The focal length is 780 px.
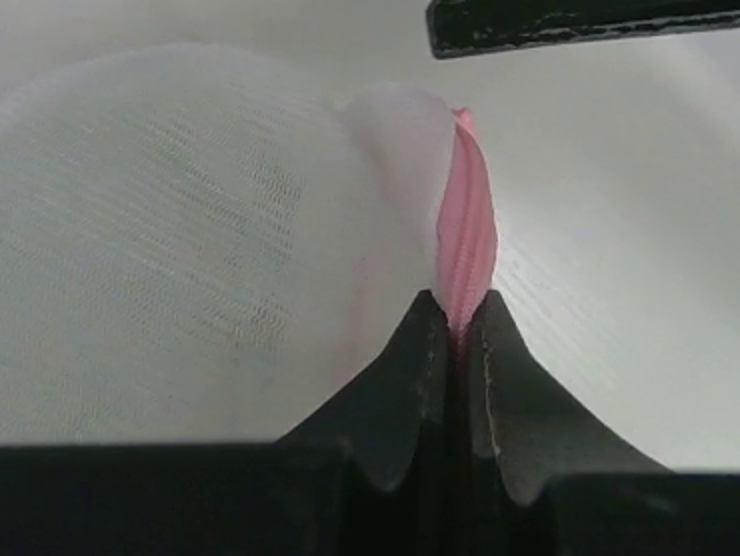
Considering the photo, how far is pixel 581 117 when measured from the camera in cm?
33.6

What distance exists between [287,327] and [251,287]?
0.065 ft

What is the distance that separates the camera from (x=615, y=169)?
1.116ft

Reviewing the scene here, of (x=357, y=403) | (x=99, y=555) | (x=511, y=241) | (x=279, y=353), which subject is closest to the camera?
(x=99, y=555)

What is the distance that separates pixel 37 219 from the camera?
276mm

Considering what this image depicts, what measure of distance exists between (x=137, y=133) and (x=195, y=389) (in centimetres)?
9.4

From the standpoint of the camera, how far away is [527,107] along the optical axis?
32.9 centimetres

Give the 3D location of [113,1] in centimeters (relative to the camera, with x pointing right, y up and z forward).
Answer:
(-9.3, 10.0, 28.5)

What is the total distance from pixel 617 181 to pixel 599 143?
19mm

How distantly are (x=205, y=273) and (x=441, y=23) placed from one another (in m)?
0.147

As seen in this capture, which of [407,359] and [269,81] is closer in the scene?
[407,359]

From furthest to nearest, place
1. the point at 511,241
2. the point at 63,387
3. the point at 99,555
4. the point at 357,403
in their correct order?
the point at 511,241 → the point at 63,387 → the point at 357,403 → the point at 99,555

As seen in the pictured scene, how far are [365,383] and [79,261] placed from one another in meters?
0.204

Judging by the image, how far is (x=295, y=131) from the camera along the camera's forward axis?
304 millimetres

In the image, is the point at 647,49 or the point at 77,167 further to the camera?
the point at 647,49

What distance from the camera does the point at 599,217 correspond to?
1.104ft

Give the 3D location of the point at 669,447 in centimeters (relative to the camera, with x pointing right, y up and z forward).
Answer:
(13.3, -7.5, 34.1)

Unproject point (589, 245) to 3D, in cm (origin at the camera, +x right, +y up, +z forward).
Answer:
(9.6, 1.4, 33.5)

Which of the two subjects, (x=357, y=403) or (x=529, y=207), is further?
(x=529, y=207)

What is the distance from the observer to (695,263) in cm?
35.0

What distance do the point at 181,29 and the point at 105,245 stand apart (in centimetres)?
8.4

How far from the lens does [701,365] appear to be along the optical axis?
34.8 centimetres

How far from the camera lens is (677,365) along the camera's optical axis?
1.131 ft
